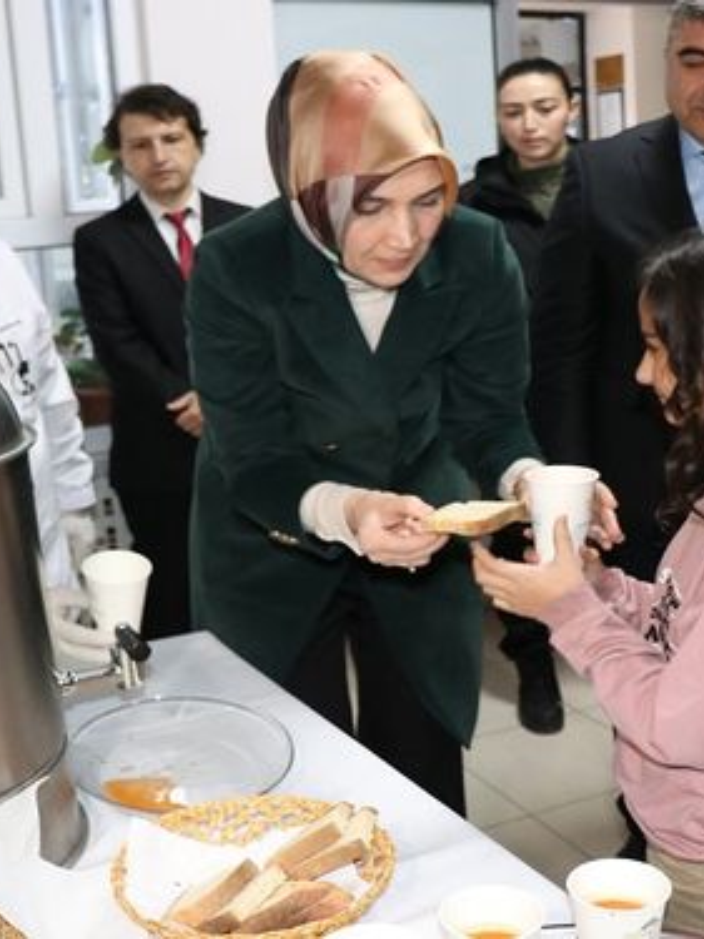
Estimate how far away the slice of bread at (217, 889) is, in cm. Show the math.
Endpoints: (177, 925), (251, 859)
True span: about 7.4 cm
Span in pixels = sqrt((251 - 177)^2 + (925 - 859)^2) = 99 px
Focal length: about 1220 px
Depth = focal length * true span / span in pixels = 1220 * 7.4 / 99 = 91.2 cm
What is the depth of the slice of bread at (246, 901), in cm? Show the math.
Endpoints: (212, 933), (279, 869)
True span: about 6.8 cm
Span in pixels = sqrt((279 - 212)^2 + (933 - 869)^2) = 93 px
Depth = focal length * true span / span in pixels = 1220 * 6.8 / 93 = 89.2 cm
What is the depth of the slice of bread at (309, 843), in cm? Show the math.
Endpoints: (269, 868), (354, 808)
True span: about 8.1 cm
Span in pixels = sqrt((354 - 269)^2 + (868 - 808)^2) = 104 px
Depth = focal length * true span / span in pixels = 1220 * 8.1 / 104 = 95.0 cm
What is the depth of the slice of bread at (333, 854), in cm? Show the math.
Endpoints: (292, 879), (371, 809)
True span: about 8.2 cm
Span in pixels = sqrt((371 - 292)^2 + (879 - 809)^2) = 106 px
Depth = focal length * true span / span in pixels = 1220 * 8.2 / 106 = 94.4 cm
